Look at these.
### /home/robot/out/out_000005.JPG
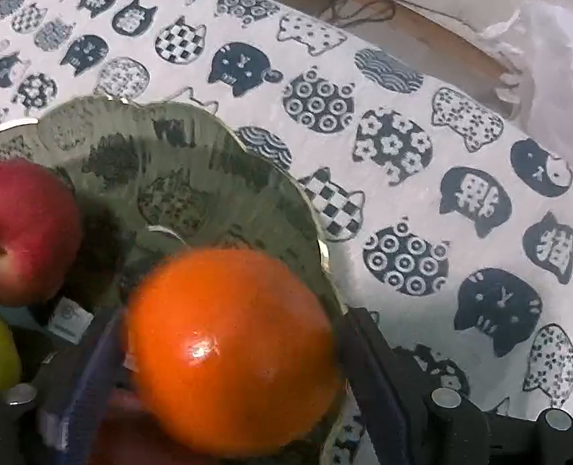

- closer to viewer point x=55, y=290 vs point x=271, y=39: point x=55, y=290
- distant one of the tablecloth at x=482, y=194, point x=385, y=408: tablecloth at x=482, y=194
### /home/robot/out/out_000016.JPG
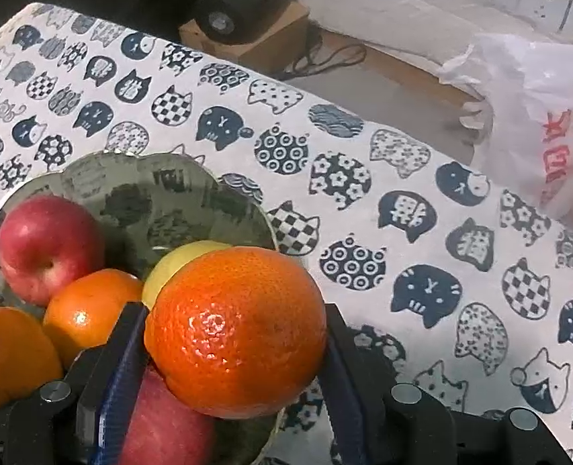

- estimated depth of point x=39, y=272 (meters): 0.219
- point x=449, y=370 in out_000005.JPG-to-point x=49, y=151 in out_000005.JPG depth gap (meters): 0.047
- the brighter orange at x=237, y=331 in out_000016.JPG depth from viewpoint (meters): 0.089
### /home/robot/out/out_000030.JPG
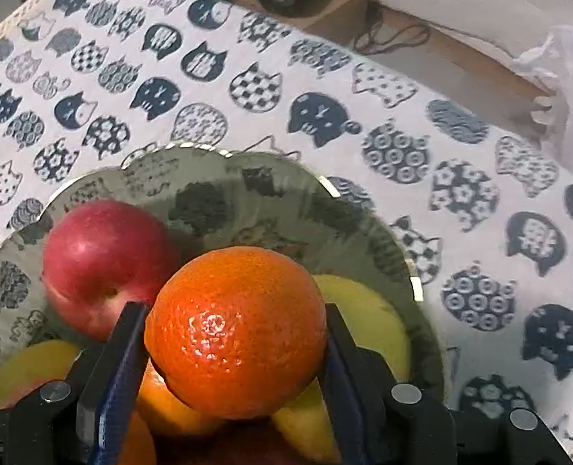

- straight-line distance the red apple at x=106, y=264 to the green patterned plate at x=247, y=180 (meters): 0.107
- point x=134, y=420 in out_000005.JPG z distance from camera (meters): 0.118
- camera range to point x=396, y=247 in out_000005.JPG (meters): 0.193
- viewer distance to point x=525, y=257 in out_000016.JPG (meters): 0.238
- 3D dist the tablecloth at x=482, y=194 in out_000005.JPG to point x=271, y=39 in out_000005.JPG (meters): 0.149
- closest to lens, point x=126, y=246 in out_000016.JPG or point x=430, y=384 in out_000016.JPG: point x=430, y=384 in out_000016.JPG
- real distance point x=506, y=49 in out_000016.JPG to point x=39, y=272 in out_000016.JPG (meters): 0.645
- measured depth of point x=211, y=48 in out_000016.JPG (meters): 0.761
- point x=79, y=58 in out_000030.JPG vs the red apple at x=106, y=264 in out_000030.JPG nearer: red apple at x=106, y=264 in out_000030.JPG
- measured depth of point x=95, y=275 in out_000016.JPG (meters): 0.206
